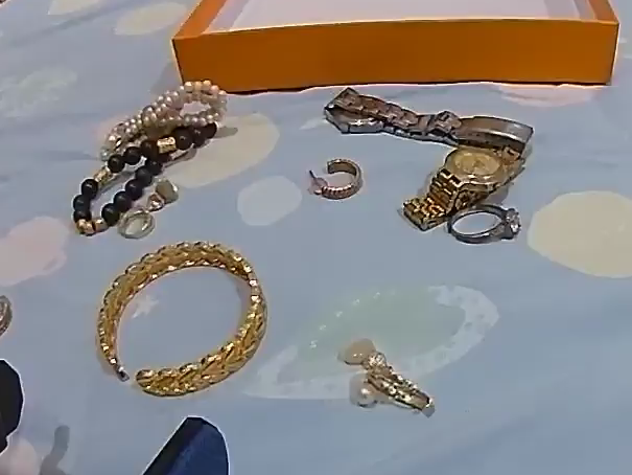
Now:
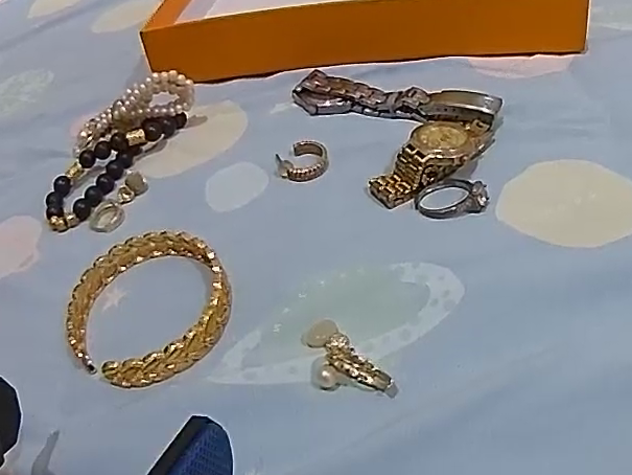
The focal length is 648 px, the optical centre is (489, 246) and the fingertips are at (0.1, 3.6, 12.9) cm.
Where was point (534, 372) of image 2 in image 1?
[563, 397]
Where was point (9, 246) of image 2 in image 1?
[34, 246]
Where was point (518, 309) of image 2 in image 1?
[549, 335]
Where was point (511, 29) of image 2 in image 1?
[539, 58]
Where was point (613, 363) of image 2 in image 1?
out of view
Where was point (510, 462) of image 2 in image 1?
out of view
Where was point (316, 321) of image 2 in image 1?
[353, 339]
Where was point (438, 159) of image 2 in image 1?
[472, 185]
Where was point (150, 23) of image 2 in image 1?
[183, 30]
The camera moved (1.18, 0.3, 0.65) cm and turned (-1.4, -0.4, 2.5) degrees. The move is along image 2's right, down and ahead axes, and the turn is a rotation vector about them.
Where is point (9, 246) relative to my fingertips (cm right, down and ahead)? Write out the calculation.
In image 1: (34, 246)
Lens distortion: too large to triangulate
Depth by eye ≈ 20.7 cm
Right of the camera ≈ -19.2 cm
Down from the camera ≈ 0.0 cm
Offset = (right, down, depth) - fingertips = (-19.2, 0.0, 20.7) - (0.1, 3.6, 12.9) = (-19.3, -3.6, 7.8) cm
Is that point where the fingertips would close? no
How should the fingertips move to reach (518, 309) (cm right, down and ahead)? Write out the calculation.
In image 1: (549, 335)
Lens distortion: small
With the camera's turn undone = (549, 335) rotated by (1.4, 0.4, -2.5) degrees = (557, 316)
Shift in x = 557 - 518 = 39 px
Pixels from centre = 557 - 489 = 68 px
Depth = (focal length · move right - pixels from centre · move ahead) / shift = (648 · 1.18 - 68 · 0.65) / 39 = (764.64 - 44.2) / 39 = 720.44 / 39 = 18.5 cm
Right of the camera = (x - centre x) · depth / focal length = (518 - 489) · 18.5 / 648 = 0.8 cm
Down from the camera = (y - centre y) · depth / focal length = (309 - 246) · 18.5 / 648 = 1.8 cm
Offset = (right, down, depth) - fingertips = (0.8, 1.8, 18.5) - (0.1, 3.6, 12.9) = (0.7, -1.8, 5.6) cm
Is that point where the fingertips would close? no
